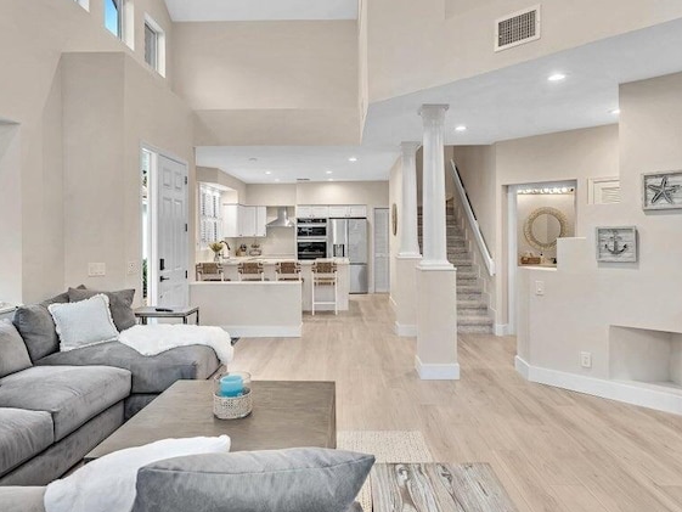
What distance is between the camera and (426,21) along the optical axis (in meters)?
3.93

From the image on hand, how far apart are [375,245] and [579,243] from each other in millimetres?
6978

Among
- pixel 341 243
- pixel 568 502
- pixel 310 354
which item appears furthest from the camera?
pixel 341 243

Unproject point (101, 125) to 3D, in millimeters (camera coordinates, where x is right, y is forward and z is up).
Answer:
(-2336, 4440, 1270)

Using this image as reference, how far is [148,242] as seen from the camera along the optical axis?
546cm

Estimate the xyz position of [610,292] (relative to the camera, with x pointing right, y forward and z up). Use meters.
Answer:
(2.38, 4.04, -0.32)

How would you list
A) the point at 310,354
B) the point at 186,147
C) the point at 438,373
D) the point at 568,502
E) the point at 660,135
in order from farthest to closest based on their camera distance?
the point at 186,147
the point at 310,354
the point at 438,373
the point at 660,135
the point at 568,502

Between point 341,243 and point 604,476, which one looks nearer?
point 604,476

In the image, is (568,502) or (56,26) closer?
(568,502)

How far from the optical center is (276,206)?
1165cm

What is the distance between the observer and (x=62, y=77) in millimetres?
4397

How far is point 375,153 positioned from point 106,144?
422cm

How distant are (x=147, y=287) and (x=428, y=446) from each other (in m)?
3.87

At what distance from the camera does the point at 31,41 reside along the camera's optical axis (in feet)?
13.1

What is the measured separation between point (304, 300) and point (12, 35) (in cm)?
586

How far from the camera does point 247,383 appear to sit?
7.38 ft

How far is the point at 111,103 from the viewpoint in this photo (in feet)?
14.6

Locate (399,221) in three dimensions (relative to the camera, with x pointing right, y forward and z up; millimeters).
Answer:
(965, 7554, 566)

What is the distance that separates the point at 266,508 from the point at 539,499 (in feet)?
6.91

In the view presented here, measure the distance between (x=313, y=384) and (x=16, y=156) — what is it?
323cm

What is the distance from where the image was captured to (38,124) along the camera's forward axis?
13.3 ft

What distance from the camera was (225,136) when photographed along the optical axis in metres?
7.03
